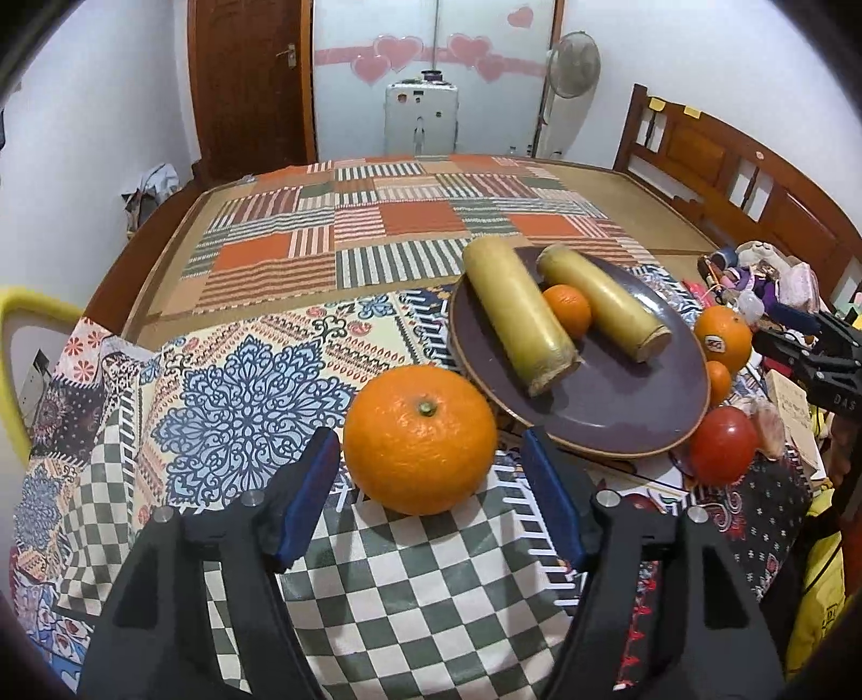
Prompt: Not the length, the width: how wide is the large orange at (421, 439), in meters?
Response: 0.062m

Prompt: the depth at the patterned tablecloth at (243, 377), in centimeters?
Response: 19.5cm

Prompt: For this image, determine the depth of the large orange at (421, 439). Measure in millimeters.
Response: 117mm

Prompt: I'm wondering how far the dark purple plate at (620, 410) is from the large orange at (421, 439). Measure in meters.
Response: 0.131m

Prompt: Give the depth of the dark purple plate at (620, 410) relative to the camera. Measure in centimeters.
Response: 17.5cm

